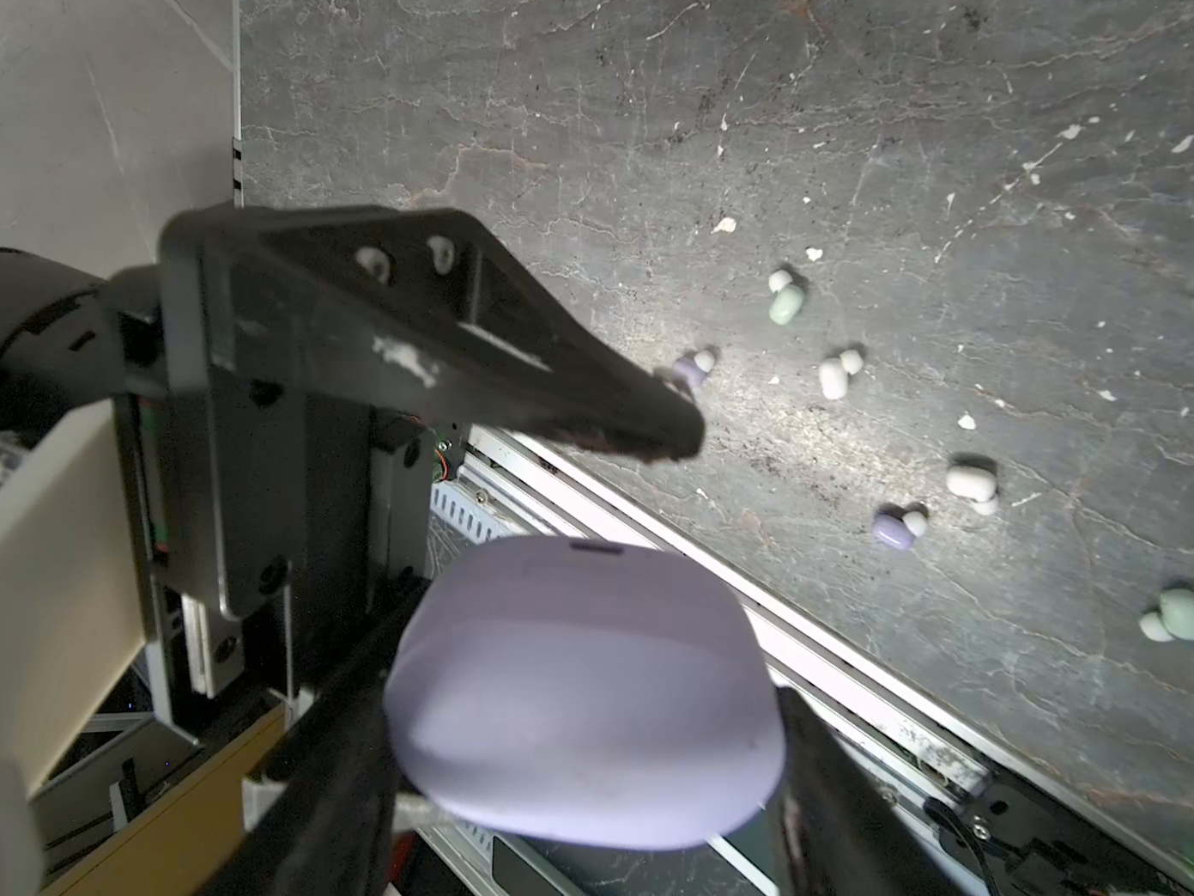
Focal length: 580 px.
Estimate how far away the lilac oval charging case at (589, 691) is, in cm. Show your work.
Physical size ~ 5.5 cm
Opposite edges: (394, 664), (780, 719)
Apparent size = sqrt((780 - 394)**2 + (719 - 664)**2) = 390 px
Distance = focal length * physical size / apparent size = 580 * 5.5 / 390 = 8.2 cm
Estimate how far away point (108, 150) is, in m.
0.552
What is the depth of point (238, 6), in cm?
51.3
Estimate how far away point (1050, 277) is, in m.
0.267
